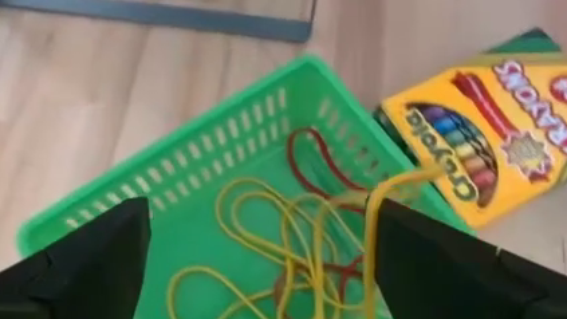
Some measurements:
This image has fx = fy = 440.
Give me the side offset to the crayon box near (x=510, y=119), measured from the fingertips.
12.8 cm to the right

